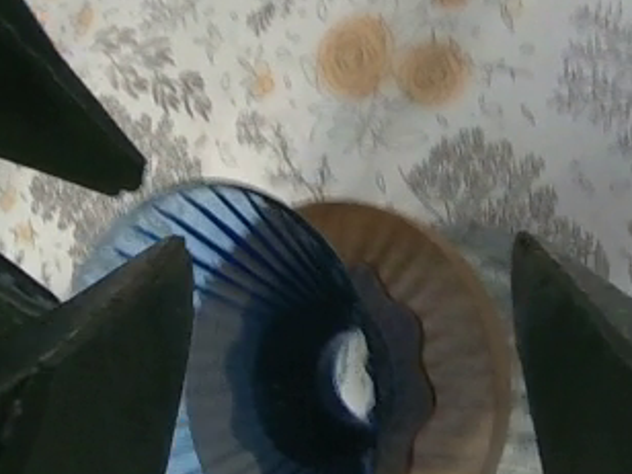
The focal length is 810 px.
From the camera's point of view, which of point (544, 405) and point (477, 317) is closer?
point (544, 405)

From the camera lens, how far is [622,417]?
8.9cm

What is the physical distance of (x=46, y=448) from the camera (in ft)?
0.277

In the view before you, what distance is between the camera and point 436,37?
1.095ft

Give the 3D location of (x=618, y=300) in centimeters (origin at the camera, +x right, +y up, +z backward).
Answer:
(4.1, -0.9, -10.8)

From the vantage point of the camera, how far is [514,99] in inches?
12.27

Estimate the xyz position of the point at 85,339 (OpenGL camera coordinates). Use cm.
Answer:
(-2.7, -1.2, -9.7)

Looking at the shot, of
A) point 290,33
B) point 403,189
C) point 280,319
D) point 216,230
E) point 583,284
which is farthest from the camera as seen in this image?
point 290,33

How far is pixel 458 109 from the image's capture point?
0.325 meters

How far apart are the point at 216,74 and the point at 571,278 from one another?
12.31 inches

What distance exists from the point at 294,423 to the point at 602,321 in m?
0.151

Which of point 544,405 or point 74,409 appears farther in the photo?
point 544,405

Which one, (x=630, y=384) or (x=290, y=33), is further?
(x=290, y=33)

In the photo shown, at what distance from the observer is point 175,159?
0.413 m

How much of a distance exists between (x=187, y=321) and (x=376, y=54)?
0.749ft

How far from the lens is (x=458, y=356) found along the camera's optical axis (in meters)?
0.202

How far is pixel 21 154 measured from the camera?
0.693 ft

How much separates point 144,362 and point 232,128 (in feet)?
0.928

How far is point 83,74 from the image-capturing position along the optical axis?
461 mm

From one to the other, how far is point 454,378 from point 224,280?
6.5 cm

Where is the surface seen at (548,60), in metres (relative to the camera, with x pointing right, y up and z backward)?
(0.091, 0.069, -0.305)

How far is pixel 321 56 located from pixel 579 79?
0.401 ft

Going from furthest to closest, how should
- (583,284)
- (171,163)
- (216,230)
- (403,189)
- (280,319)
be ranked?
(171,163) → (403,189) → (280,319) → (216,230) → (583,284)
